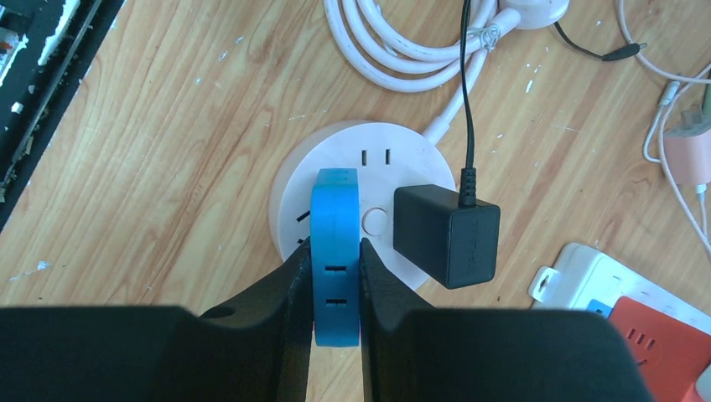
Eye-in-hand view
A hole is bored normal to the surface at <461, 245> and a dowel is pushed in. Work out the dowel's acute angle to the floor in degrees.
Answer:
79
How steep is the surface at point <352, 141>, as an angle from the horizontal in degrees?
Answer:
12
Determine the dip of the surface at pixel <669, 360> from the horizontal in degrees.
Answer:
89
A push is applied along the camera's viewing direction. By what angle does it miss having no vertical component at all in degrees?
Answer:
65
